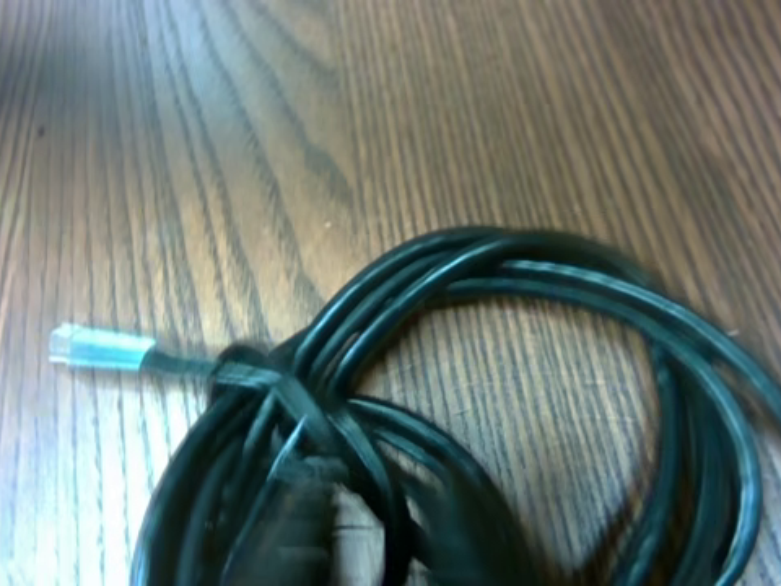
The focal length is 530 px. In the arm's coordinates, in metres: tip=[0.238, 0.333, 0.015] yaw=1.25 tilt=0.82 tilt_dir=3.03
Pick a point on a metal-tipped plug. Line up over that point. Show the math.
Metal-tipped plug: at (85, 347)
Spot straight below the gripper: (417, 486)
Error right in the image ≈ -0.102 m
Error up in the image ≈ 0.038 m
Image right, in the arm's axes = (cos(yaw), sin(yaw)) = (cos(1.25), sin(1.25)) = (0.315, 0.949)
Image up, in the arm's axes = (-sin(yaw), cos(yaw)) = (-0.949, 0.315)
Move = error right × image right + error up × image up = -0.102 × (0.315, 0.949) + 0.038 × (-0.949, 0.315) = (-0.068, -0.085) m
New position = tip + move = (0.238, 0.333) + (-0.068, -0.085) = (0.170, 0.248) m
Distance to move = √((-0.068)² + (-0.085)²) = 0.109 m
Lined up already (within 0.02 m)? 0.109 ≥ 0.02, so no
